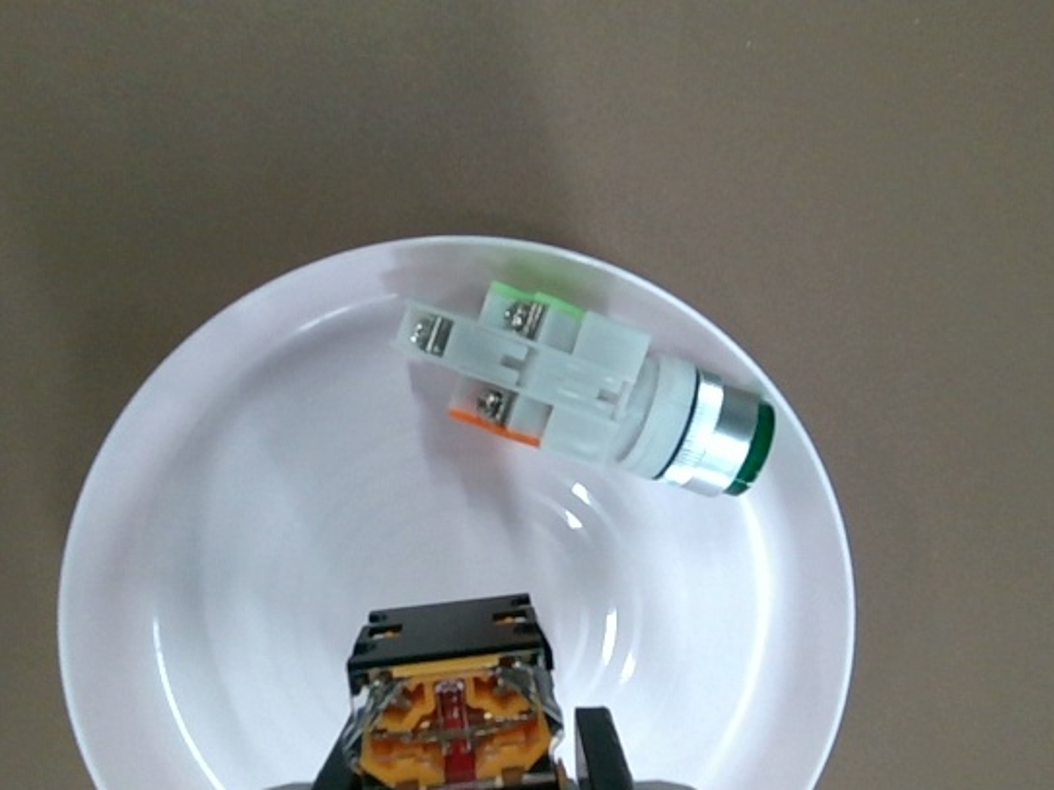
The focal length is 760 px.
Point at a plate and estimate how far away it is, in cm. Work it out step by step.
Pixel: (282, 487)
Opposite edges: (67, 542), (843, 528)
Size in the image = √((843 − 67)² + (542 − 528)²) = 776 px
Real size ≈ 17.7 cm
Distance = focal length × real size ÷ size in the image = 760 × 17.7 ÷ 776 = 17.3 cm
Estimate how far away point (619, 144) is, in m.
0.181
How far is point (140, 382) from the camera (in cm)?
18.1
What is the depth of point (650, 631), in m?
0.194
